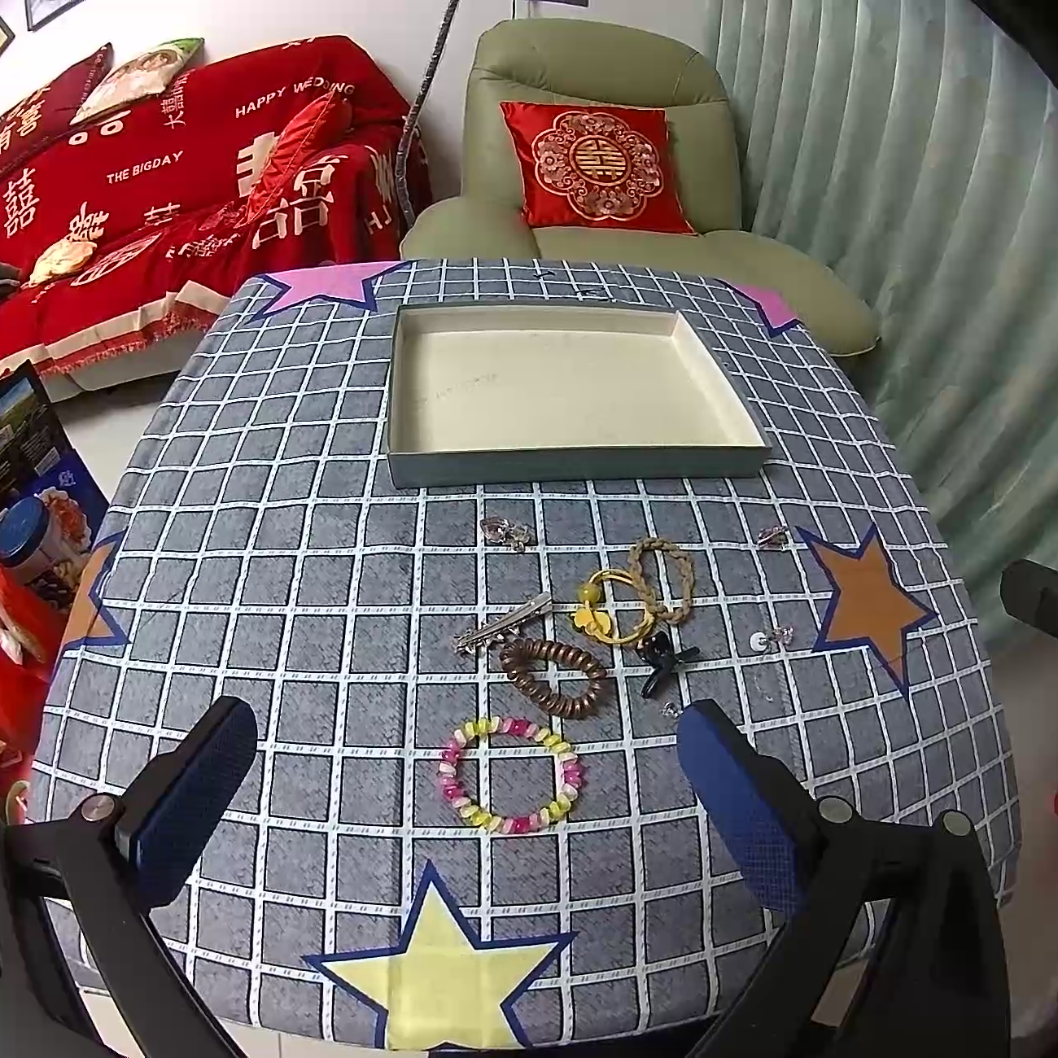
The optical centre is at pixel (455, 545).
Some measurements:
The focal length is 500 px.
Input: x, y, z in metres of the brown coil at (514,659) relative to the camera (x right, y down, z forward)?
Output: 0.027, 0.055, 0.264
